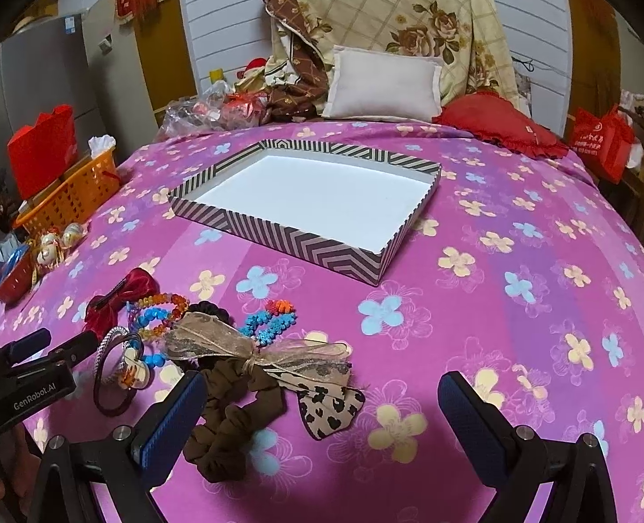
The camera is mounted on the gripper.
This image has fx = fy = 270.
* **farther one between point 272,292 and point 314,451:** Point 272,292.
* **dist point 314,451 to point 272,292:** 13.8 centimetres.
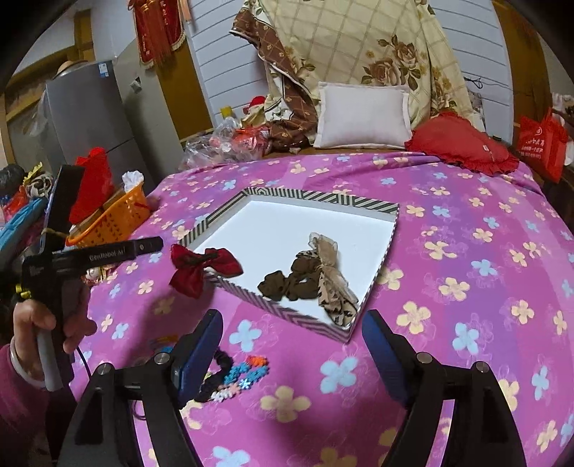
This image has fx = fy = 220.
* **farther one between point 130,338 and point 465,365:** Point 130,338.
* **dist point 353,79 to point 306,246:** 94.3 centimetres.
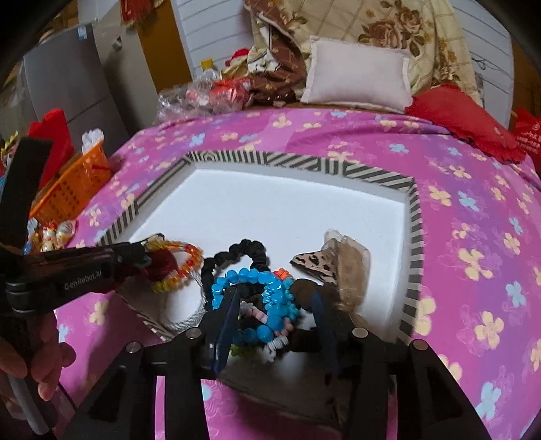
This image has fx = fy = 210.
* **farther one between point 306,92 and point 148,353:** Point 306,92.
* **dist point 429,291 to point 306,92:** 76.3 centimetres.
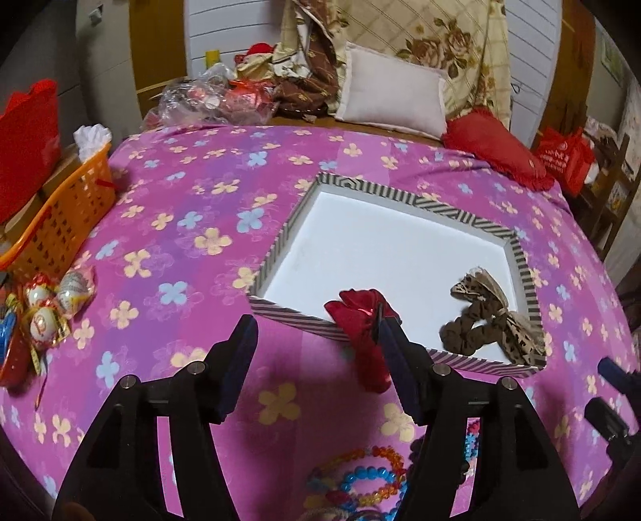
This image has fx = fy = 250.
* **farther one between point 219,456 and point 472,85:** Point 472,85.
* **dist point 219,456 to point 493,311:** 30.4 centimetres.
